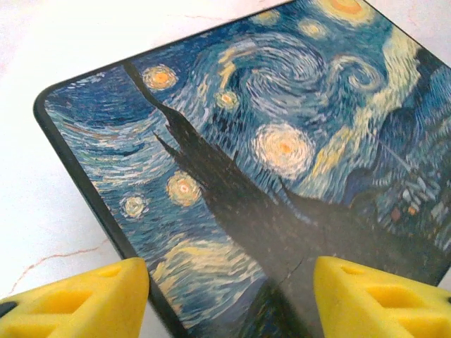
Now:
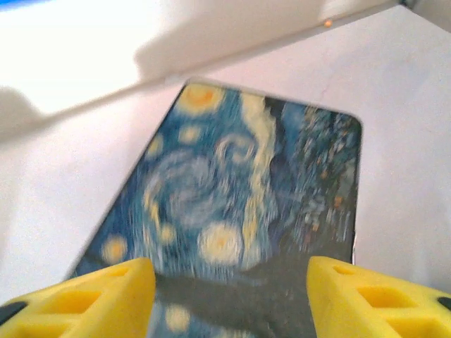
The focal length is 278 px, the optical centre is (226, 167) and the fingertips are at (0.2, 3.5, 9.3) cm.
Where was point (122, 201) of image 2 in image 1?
[200, 40]
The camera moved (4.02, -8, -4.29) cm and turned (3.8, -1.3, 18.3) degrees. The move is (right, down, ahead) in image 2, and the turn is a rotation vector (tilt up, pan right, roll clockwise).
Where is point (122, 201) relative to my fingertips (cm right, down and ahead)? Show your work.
Match in image 1: (200, 40)
Lens distortion: small
With the camera's turn undone = (200, 40) rotated by (-3.8, 1.3, -18.3) degrees = (172, 75)
Disparity in y = 75 - 201 = -126 px
Pixels from centre = 75 - 167 = -92 px
Depth = (focal length × move down - pixels from centre × move ahead) / disparity = (278 × (-8) - (-92) × (-4.29)) / (-126) = (-2224 - 394.68) / (-126) = -2618.68 / (-126) = 20.8 cm
Right of the camera = (x - centre x) × depth / focal length = (122 - 226) × 20.8 / 278 = -7.8 cm
Down from the camera = (y - centre y) × depth / focal length = (201 - 167) × 20.8 / 278 = 2.5 cm
Offset = (right, down, depth) - fingertips = (-7.8, 2.5, 20.8) - (0.2, 3.5, 9.3) = (-8.0, -1.0, 11.5) cm
Between the fingers? no
